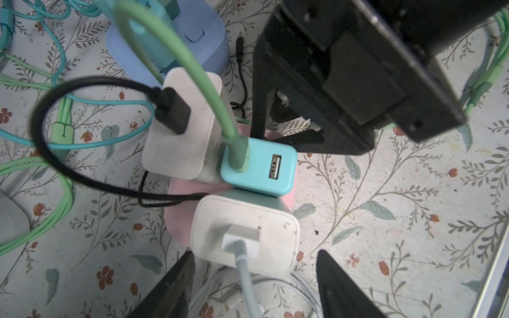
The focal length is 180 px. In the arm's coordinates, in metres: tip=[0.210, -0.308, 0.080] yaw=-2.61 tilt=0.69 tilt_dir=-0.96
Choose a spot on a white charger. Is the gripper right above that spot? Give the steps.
White charger: pixel (186, 156)
Where the gripper would land: (258, 237)
Error right in the image ~ -0.029 m
Error up in the image ~ 0.049 m
Image right, in the arm's axes = (cos(yaw), sin(yaw)) = (cos(-2.61), sin(-2.61)) = (-0.862, -0.507)
Image up, in the arm's axes = (-sin(yaw), cos(yaw)) = (0.507, -0.862)
Move = error right * image right + error up * image up = -0.029 * (-0.862, -0.507) + 0.049 * (0.507, -0.862) = (0.050, -0.028) m
Target = tip + move = (0.210, -0.308) + (0.050, -0.028) = (0.260, -0.336) m
Length of the move = sqrt(0.050**2 + (-0.028)**2) = 0.057 m
Lined up (within 0.02 m)? 0.057 >= 0.02, so no
